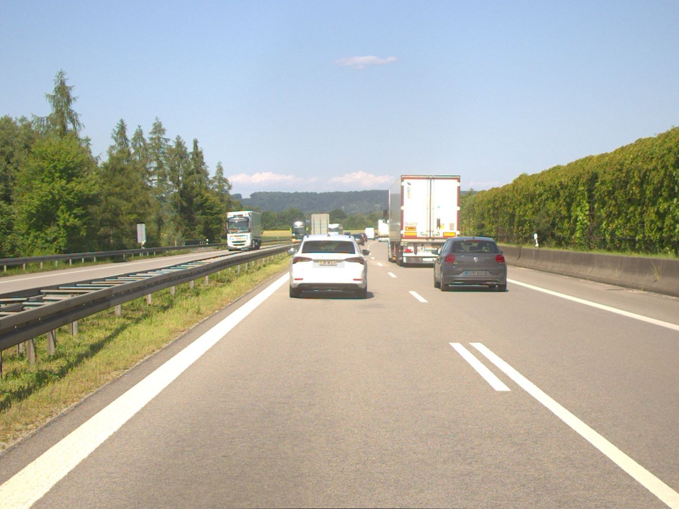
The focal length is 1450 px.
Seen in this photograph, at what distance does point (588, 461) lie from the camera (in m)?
9.47

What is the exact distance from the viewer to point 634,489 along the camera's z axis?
8.48 meters

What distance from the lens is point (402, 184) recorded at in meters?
76.2

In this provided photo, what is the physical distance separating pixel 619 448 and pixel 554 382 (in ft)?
14.7

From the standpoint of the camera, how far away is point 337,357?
56.3ft

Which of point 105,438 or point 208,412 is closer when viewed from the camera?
point 105,438

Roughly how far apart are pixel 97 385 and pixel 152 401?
1339mm

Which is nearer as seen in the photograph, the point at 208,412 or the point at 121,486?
the point at 121,486

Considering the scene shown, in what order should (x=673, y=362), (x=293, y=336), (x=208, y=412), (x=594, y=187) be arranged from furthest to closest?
(x=594, y=187), (x=293, y=336), (x=673, y=362), (x=208, y=412)

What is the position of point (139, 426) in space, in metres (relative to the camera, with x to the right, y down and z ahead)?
(-1.51, 1.29, 10.94)

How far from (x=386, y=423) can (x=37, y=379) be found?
427 centimetres

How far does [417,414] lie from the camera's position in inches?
467

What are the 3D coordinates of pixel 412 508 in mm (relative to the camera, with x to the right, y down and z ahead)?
(396, 1366, 7870)

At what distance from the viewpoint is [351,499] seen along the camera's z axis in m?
8.12

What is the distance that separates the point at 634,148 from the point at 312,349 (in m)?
35.5

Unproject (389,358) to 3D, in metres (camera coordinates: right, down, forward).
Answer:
(0.59, 1.21, 17.13)

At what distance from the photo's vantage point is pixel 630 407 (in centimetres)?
1236

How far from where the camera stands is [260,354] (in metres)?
17.2

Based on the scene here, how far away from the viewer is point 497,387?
1390 centimetres

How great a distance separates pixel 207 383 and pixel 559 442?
4.70 metres

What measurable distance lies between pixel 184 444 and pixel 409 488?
2.17 m

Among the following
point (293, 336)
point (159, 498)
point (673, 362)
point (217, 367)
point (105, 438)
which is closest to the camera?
point (159, 498)

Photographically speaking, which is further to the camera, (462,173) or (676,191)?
(462,173)
